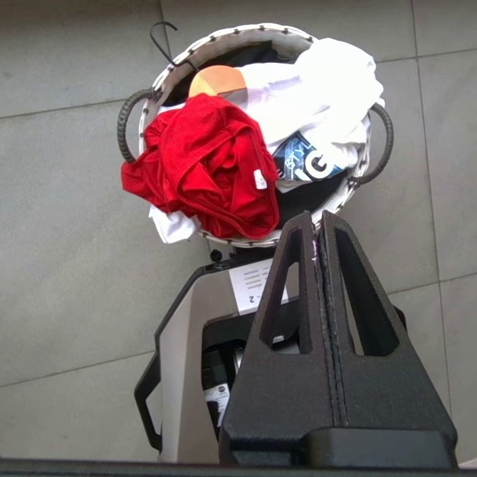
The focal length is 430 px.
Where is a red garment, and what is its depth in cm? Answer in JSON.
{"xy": [189, 174], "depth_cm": 62.3}
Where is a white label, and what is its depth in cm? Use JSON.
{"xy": [248, 275], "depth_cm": 86.1}
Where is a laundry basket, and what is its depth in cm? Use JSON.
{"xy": [290, 40], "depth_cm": 70.5}
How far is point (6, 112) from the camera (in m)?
0.960
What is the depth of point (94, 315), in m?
1.090
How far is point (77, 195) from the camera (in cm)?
102.6
